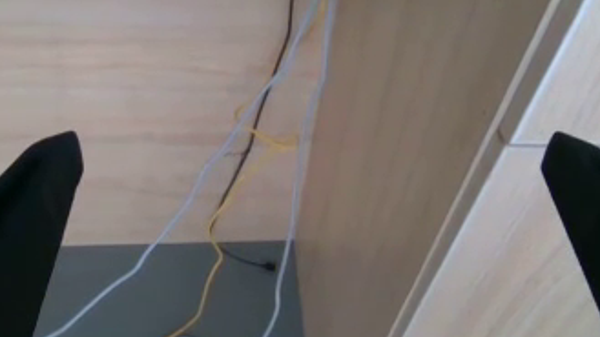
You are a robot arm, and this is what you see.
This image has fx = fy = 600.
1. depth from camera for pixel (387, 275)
0.67 meters
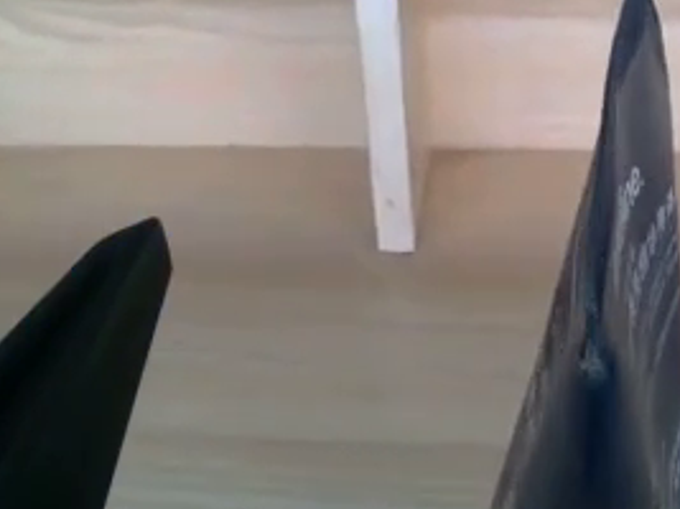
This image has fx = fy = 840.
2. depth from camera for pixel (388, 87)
0.38 meters
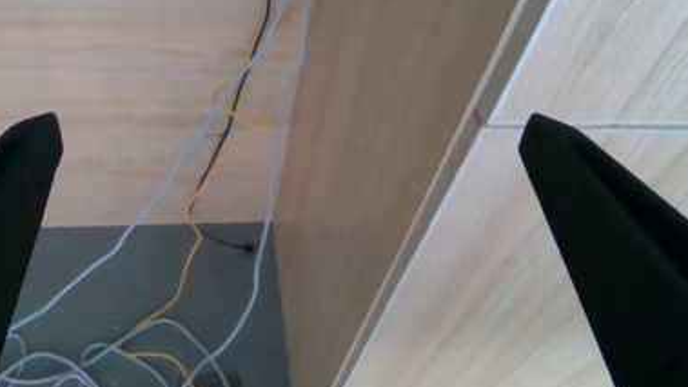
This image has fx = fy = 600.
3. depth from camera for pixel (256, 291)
1.25 meters
